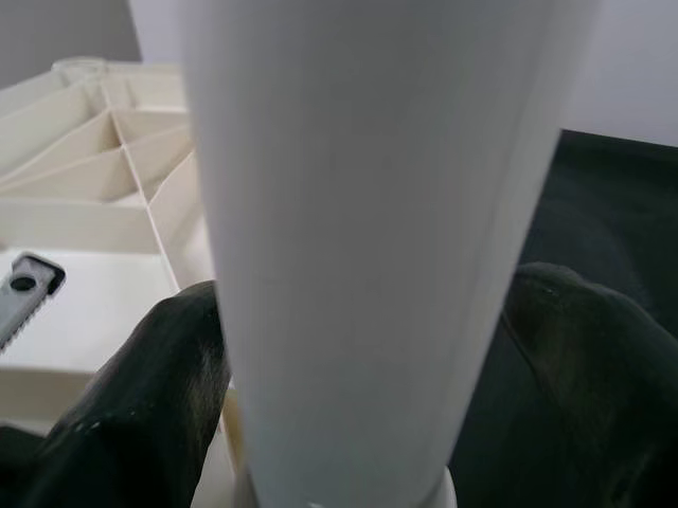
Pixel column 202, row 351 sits 6.8 centimetres from the camera.
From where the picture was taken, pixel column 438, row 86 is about 4.3 centimetres away.
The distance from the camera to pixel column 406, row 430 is 6.4 centimetres.
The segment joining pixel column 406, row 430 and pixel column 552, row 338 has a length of 3.2 centimetres.
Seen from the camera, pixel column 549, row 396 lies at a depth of 7.5 centimetres.
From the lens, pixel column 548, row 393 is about 7.6 centimetres away.
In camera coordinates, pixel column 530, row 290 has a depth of 8.3 centimetres.
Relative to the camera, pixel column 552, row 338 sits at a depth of 7.5 centimetres.
